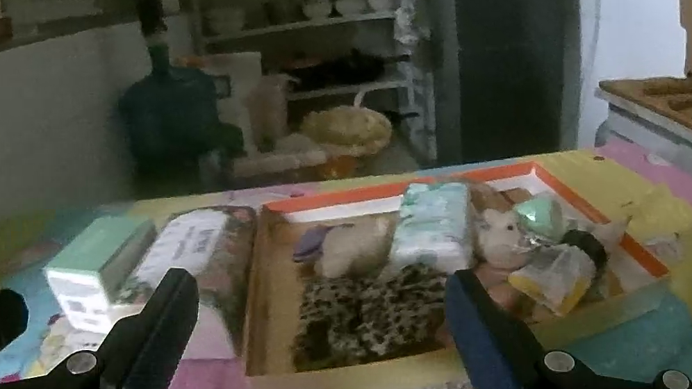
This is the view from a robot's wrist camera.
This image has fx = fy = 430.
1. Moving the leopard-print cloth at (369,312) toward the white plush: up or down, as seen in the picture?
up
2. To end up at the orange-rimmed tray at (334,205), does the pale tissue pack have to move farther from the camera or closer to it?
farther
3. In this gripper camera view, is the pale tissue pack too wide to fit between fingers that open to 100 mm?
nope
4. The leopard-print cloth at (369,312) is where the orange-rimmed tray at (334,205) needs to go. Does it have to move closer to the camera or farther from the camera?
closer
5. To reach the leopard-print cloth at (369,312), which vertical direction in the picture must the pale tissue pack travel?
down
